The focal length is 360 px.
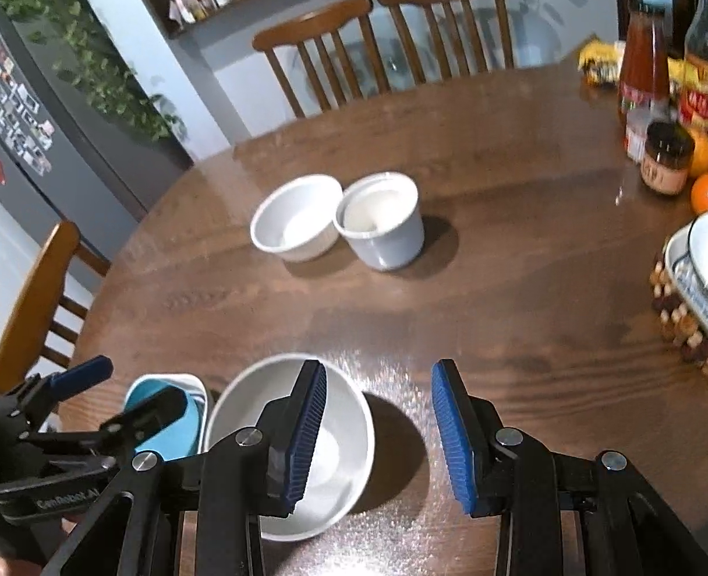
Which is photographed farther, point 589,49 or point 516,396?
point 589,49

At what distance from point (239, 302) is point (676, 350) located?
0.452 meters

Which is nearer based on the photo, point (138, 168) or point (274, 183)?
point (274, 183)

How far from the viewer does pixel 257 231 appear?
40.4cm

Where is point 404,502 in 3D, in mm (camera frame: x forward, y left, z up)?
(230, -35, -159)

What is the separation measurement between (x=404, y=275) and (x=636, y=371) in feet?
0.762

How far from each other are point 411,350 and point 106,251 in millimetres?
1592

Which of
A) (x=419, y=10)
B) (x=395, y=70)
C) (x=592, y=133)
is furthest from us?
(x=395, y=70)

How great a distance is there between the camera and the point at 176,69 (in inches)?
43.81

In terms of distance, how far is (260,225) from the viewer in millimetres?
413

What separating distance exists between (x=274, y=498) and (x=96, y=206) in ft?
4.935

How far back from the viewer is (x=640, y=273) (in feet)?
0.818

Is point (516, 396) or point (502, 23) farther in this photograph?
point (502, 23)

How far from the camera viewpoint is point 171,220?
620mm

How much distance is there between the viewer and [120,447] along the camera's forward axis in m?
0.122

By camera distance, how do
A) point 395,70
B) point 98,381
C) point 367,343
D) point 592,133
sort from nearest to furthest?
point 98,381 < point 367,343 < point 592,133 < point 395,70

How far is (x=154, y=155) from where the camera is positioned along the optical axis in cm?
129.9

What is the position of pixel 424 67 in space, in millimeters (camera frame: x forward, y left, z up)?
(1108, -243, 801)

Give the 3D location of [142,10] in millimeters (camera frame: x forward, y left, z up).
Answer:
(867, 831, 1026)

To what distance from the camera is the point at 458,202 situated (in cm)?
37.8

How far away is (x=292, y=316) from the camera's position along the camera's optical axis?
0.371m

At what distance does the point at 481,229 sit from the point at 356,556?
320 millimetres

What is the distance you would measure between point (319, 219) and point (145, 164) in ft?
4.127
